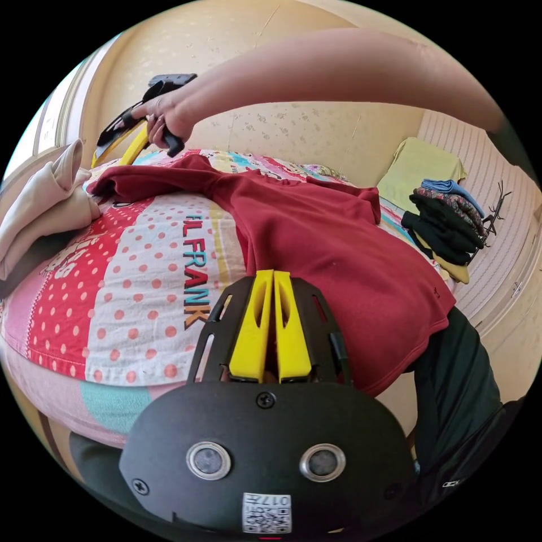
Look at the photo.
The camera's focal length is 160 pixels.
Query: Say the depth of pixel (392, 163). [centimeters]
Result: Approximately 157.9 cm.
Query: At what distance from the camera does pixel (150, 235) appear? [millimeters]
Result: Approximately 155 mm.
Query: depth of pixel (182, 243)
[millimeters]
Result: Approximately 159 mm.
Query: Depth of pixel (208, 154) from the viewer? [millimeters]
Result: Approximately 841 mm.
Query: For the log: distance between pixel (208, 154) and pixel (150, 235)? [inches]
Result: Approximately 42.8 in.
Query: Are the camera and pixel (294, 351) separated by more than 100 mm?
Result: No.
